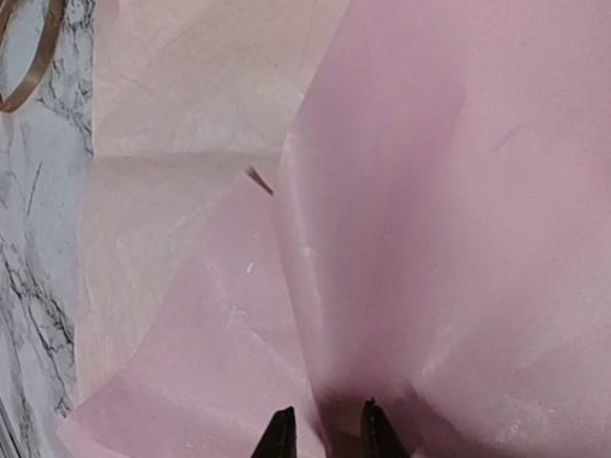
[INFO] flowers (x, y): flowers not visible
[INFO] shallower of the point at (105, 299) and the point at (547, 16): the point at (547, 16)
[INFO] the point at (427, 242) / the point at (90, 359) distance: 13.7 cm
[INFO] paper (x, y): (491, 172)
